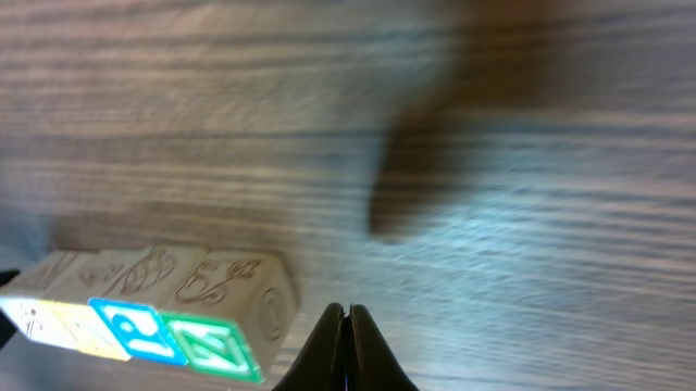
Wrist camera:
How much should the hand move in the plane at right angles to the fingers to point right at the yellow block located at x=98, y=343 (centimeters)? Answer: 9.2 left; 3.4 down
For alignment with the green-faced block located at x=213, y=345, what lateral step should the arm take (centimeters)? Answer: 4.0 left
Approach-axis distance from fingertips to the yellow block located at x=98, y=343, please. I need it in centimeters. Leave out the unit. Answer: 2.3
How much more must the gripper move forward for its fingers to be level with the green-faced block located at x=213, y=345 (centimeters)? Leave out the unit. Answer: 0.7
